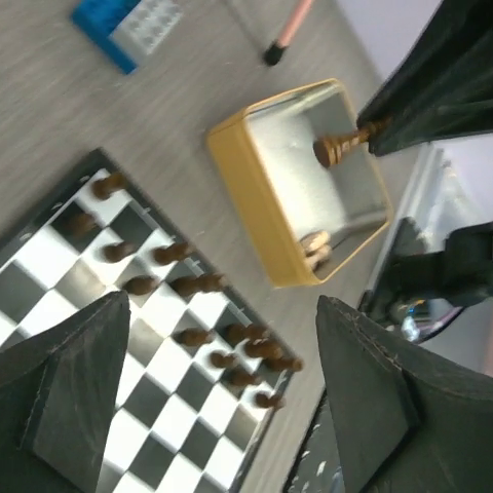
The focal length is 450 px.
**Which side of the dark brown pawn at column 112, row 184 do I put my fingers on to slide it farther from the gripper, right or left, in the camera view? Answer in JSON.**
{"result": "right"}

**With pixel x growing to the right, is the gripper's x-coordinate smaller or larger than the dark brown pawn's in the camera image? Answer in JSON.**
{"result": "larger"}

